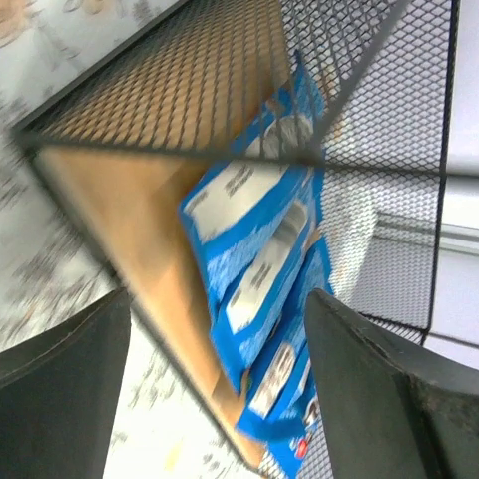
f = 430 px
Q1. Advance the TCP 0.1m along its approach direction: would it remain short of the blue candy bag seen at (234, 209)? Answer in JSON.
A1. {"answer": false}

